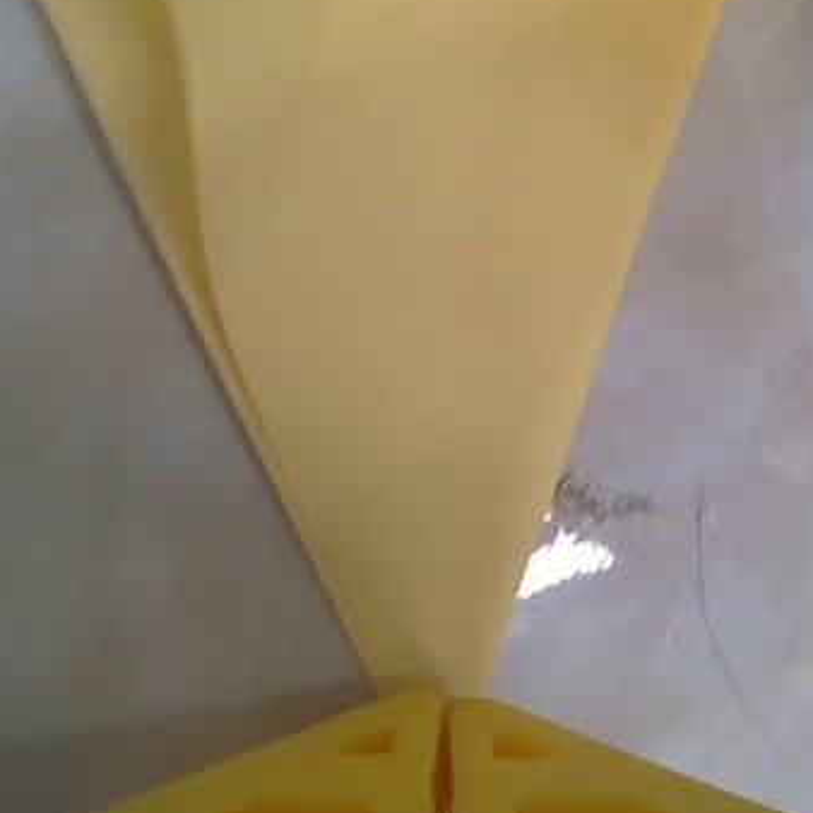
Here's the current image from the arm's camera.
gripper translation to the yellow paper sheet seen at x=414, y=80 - left by 0.003 m, up by 0.060 m and forward by 0.019 m
